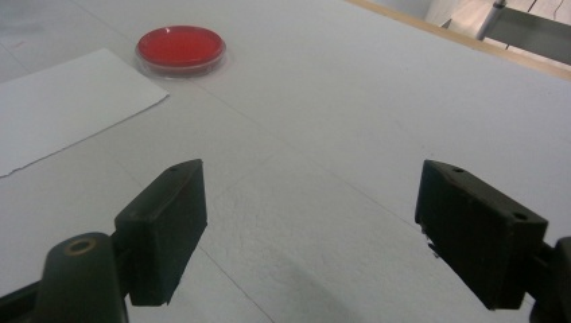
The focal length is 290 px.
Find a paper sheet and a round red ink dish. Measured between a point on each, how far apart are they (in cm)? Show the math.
Paper sheet: at (62, 104), depth ≈ 21.6 cm
Round red ink dish: at (179, 50), depth ≈ 26.1 cm
Offset in the image plane ≈ 9.1 cm
Depth offset = 26.1 − 21.6 = 4.5 cm
Total distance = √(offset in the image plane² + depth offset²) = √(9.1² + 4.5²) = 10.2 cm
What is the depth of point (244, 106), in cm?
23.4
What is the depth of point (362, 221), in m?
0.170
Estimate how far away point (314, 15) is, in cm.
37.8
